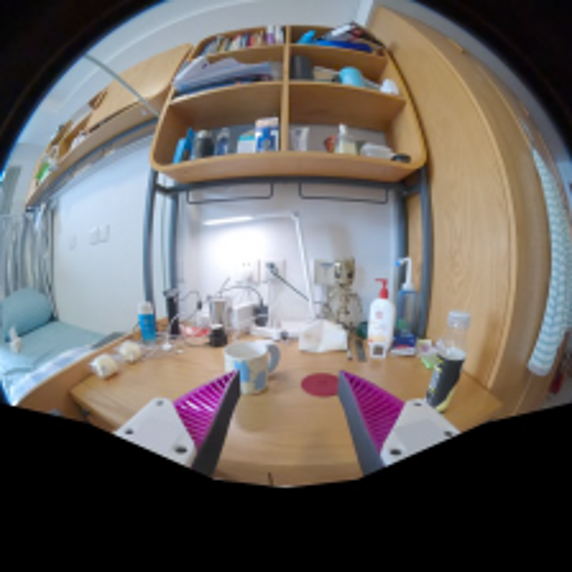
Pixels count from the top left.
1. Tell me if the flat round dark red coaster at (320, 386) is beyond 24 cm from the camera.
yes
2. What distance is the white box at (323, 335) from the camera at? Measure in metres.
It's 0.600 m away.
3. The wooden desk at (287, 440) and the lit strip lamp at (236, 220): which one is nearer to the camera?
The wooden desk is closer to the camera.
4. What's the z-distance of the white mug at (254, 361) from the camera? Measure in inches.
Approximately 14.7 in.
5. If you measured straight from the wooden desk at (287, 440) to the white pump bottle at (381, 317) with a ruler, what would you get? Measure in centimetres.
It comes to 41.9 cm.
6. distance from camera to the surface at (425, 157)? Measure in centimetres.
It's roughly 48.0 cm from the lens.
